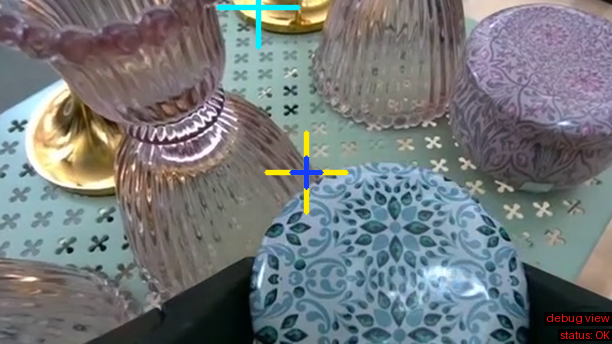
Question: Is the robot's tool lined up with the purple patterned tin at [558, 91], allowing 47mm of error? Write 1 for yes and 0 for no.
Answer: 0

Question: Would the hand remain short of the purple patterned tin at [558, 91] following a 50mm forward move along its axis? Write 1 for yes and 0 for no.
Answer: 0

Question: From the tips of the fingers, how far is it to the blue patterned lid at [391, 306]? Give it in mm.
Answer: roughly 31mm

